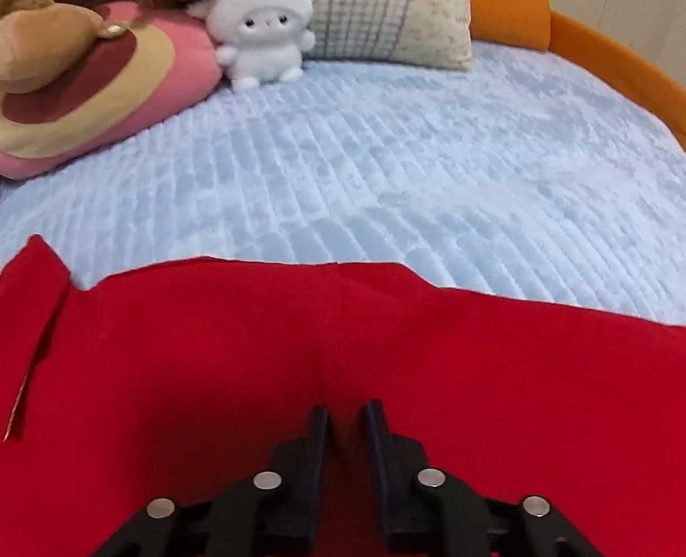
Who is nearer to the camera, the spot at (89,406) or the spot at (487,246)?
the spot at (89,406)

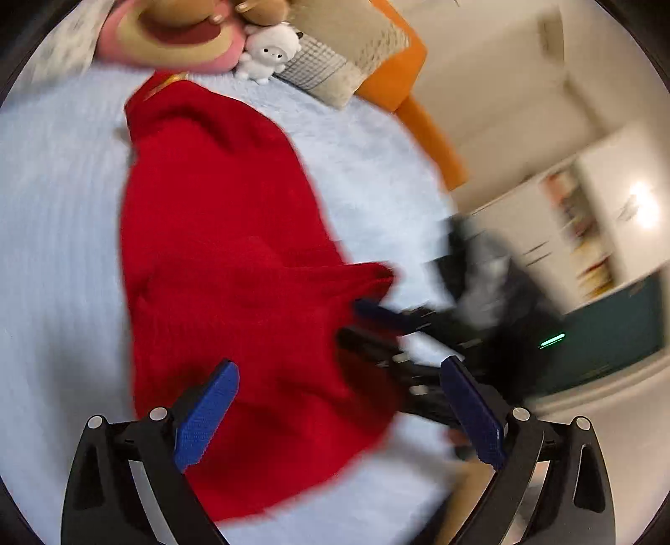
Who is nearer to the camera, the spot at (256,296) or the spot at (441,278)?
the spot at (256,296)

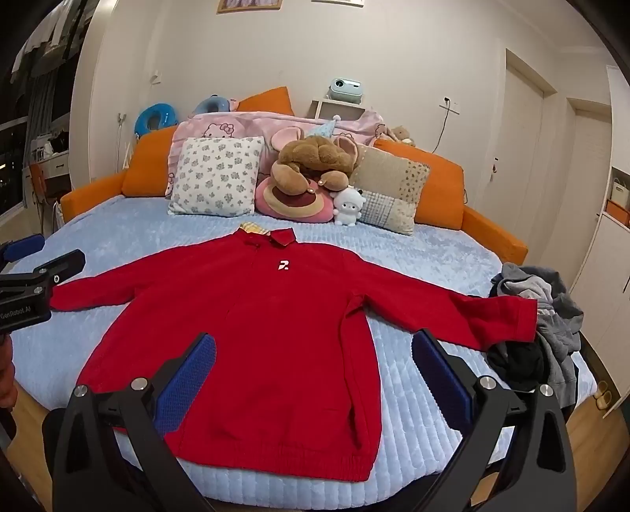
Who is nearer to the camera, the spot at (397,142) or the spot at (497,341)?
the spot at (497,341)

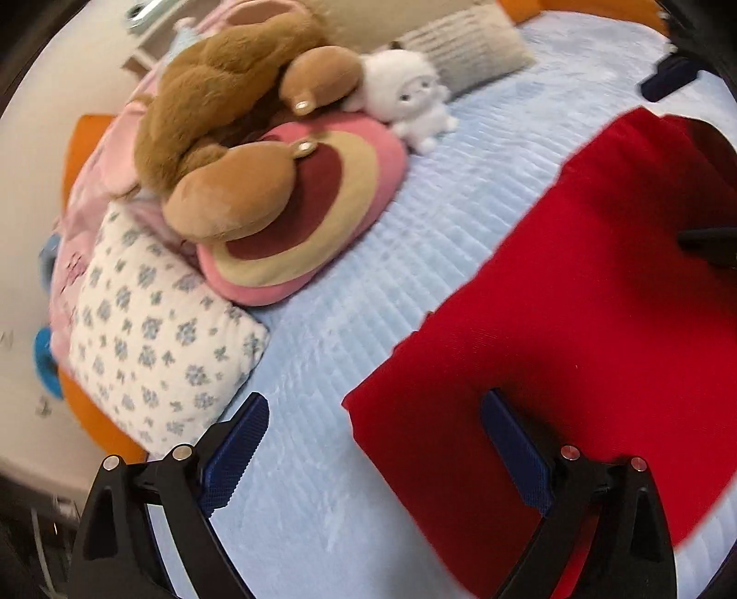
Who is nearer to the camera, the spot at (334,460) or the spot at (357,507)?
the spot at (357,507)

